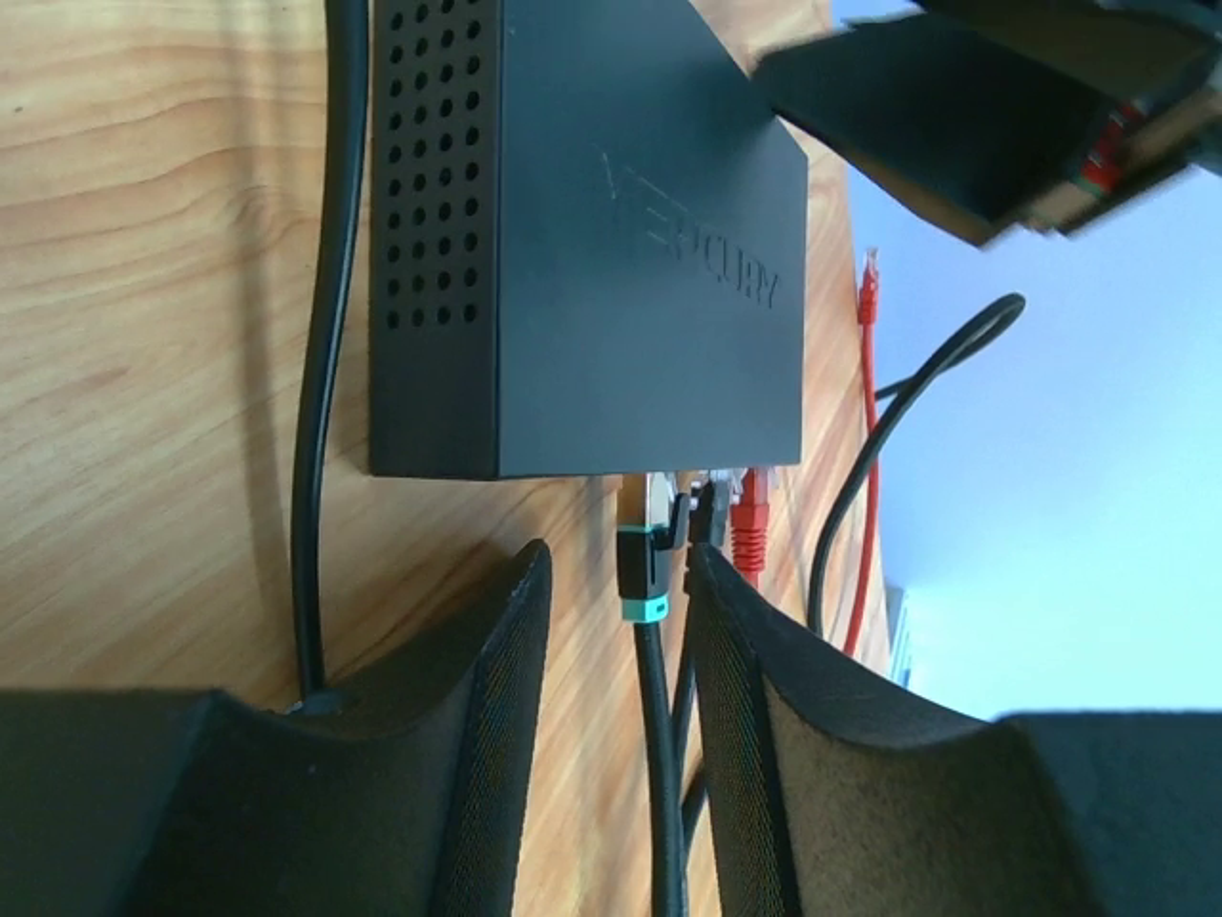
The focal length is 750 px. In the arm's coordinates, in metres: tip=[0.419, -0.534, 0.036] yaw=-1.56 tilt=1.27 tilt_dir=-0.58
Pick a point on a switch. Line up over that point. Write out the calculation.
Switch: pixel (573, 249)
Going straight down, the gripper lands at: (540, 562)
Error right in the image: about -0.032 m (as if seen from straight overhead; perspective puts the point's pixel right of the landing spot)
Error up in the image: about 0.053 m
Image right, in the arm's axes = (cos(yaw), sin(yaw)) = (cos(-1.56), sin(-1.56)) = (0.011, -1.000)
Image up, in the arm's axes = (-sin(yaw), cos(yaw)) = (1.000, 0.011)
Move = error right * image right + error up * image up = -0.032 * (0.011, -1.000) + 0.053 * (1.000, 0.011) = (0.053, 0.033) m
Target = tip + move = (0.419, -0.534) + (0.053, 0.033) = (0.472, -0.501) m
Length of the move = sqrt(0.053^2 + 0.033^2) = 0.062 m
Lined up to begin with (within 0.02 m)? 0.062 >= 0.02, so no
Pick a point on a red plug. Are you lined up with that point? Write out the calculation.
Red plug: pixel (749, 522)
Going straight down, the gripper lands at: (540, 562)
Error right in the image: about 0.098 m
Error up in the image: about 0.007 m
Image right, in the arm's axes = (cos(yaw), sin(yaw)) = (cos(-1.56), sin(-1.56)) = (0.011, -1.000)
Image up, in the arm's axes = (-sin(yaw), cos(yaw)) = (1.000, 0.011)
Move = error right * image right + error up * image up = 0.098 * (0.011, -1.000) + 0.007 * (1.000, 0.011) = (0.008, -0.098) m
Target = tip + move = (0.419, -0.534) + (0.008, -0.098) = (0.427, -0.632) m
Length of the move = sqrt(0.008^2 + (-0.098)^2) = 0.098 m
Lined up (within 0.02 m)? 0.098 >= 0.02, so no
